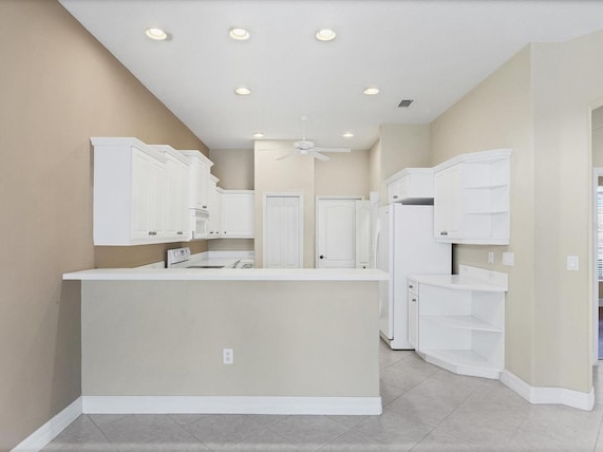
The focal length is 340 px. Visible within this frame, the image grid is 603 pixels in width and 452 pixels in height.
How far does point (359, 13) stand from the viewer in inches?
99.7

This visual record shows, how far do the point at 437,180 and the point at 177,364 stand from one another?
3.44 metres

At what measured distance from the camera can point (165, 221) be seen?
10.8 feet

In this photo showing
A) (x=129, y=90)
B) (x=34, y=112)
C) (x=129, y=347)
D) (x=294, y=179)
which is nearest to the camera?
(x=34, y=112)

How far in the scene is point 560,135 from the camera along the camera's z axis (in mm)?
2985

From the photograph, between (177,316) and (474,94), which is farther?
(474,94)

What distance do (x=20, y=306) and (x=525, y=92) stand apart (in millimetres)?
4255

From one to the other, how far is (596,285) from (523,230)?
1.36 metres

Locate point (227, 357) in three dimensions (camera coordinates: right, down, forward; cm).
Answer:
(-60, 106, 272)

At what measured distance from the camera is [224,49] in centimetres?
301

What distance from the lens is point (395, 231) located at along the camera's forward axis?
433cm

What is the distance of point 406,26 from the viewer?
106 inches

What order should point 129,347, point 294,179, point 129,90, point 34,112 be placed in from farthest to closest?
point 294,179, point 129,90, point 129,347, point 34,112

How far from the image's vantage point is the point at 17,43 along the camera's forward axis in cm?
204

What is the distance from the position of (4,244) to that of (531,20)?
3.97 m

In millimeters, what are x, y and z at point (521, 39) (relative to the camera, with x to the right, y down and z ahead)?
(1868, -1588, 2927)

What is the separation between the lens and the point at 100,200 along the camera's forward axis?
8.84ft

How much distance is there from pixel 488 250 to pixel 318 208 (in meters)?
3.46

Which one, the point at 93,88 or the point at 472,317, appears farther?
the point at 472,317

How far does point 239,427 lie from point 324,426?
64 centimetres

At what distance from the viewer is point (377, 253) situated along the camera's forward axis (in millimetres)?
4887

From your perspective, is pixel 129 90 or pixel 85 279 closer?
pixel 85 279

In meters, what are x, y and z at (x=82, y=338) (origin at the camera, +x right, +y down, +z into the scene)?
(-1.74, 0.89, 2.65)
